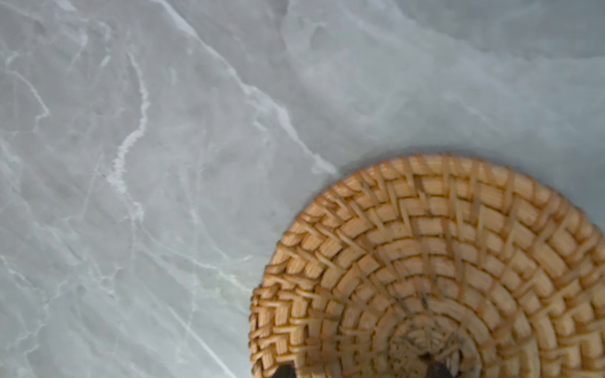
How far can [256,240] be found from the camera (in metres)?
0.11

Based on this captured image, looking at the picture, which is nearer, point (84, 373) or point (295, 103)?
point (295, 103)

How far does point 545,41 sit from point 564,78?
1.0 cm

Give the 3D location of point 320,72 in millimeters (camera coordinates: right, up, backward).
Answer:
(6, 31, -100)

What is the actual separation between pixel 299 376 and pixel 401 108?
8.0 centimetres

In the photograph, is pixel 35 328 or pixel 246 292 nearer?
pixel 246 292

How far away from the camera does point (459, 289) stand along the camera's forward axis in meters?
0.09

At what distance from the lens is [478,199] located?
0.278 feet

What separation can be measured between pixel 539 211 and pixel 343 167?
0.05 meters

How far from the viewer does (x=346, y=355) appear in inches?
4.02

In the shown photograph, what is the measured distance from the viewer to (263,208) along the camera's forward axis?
11.1 cm

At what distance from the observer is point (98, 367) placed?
0.464 feet

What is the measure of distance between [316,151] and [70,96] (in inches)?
3.42

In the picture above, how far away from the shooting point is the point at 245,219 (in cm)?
11.3

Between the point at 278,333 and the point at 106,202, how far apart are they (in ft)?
0.24

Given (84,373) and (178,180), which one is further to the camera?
(84,373)

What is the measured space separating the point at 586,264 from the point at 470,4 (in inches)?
2.70

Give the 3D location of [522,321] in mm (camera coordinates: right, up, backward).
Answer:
(57, -32, -82)

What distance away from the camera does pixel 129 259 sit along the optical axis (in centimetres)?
13.1

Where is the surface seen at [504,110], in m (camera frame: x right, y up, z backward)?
(0.053, 0.019, -0.083)

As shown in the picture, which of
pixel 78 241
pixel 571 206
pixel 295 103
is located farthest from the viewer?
pixel 78 241

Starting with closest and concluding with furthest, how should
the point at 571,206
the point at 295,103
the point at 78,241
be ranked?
1. the point at 571,206
2. the point at 295,103
3. the point at 78,241

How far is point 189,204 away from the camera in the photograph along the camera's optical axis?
12.0 centimetres
